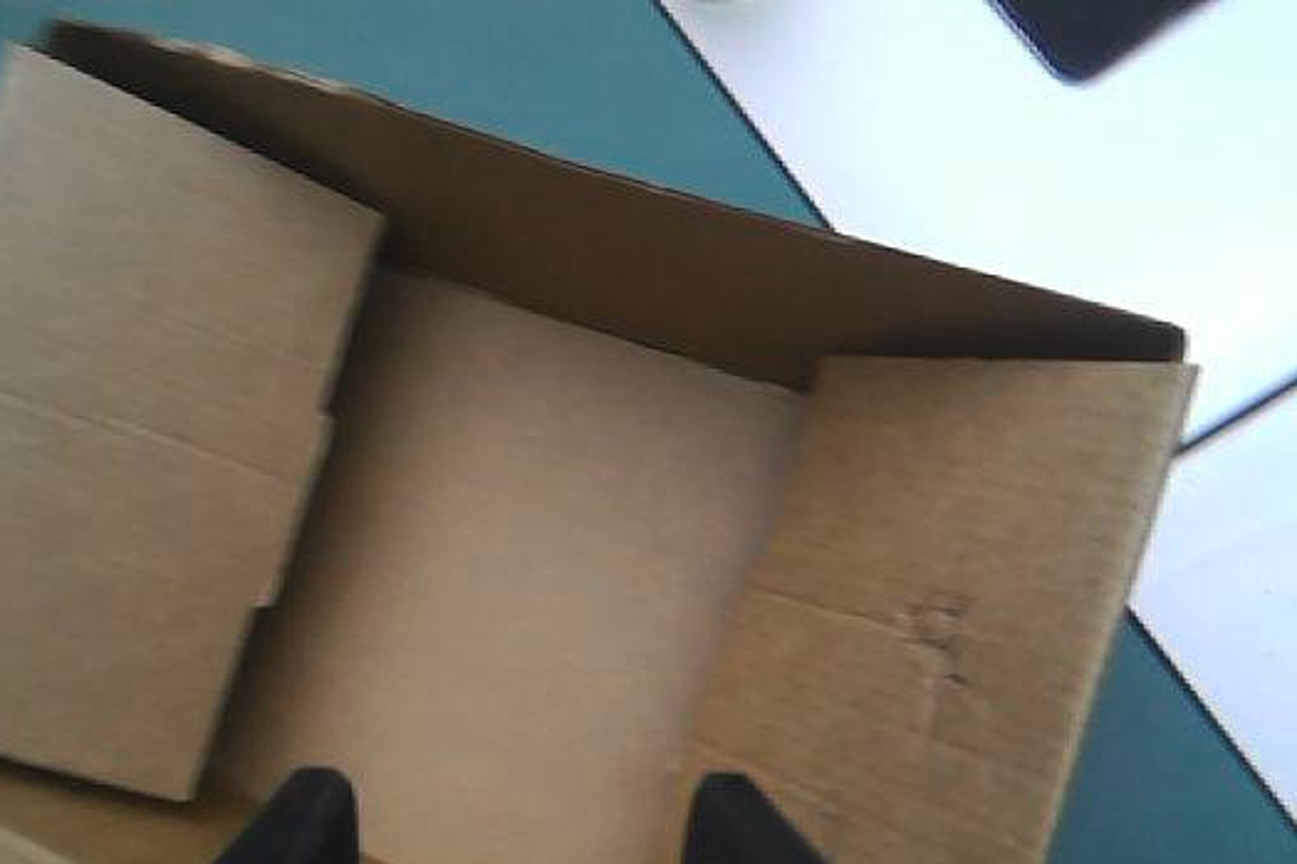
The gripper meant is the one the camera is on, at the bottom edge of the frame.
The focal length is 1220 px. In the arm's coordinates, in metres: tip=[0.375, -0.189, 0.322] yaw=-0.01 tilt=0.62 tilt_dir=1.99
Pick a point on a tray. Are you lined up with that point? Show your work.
Tray: pixel (533, 622)
Going straight down, the gripper lands at: (749, 813)
Gap right in the image ≈ -0.066 m
Gap up in the image ≈ 0.056 m
Image right, in the arm's axes = (cos(yaw), sin(yaw)) = (cos(-0.01), sin(-0.01)) = (1.000, -0.010)
Image up, in the arm's axes = (-sin(yaw), cos(yaw)) = (0.010, 1.000)
Move = gap right * image right + gap up * image up = -0.066 * (1.000, -0.010) + 0.056 * (0.010, 1.000) = (-0.065, 0.057) m
Target = tip + move = (0.375, -0.189) + (-0.065, 0.057) = (0.310, -0.132) m
Distance to move = sqrt((-0.065)^2 + 0.057^2) = 0.086 m
Lined up (within 0.02 m)? 0.086 >= 0.02, so no
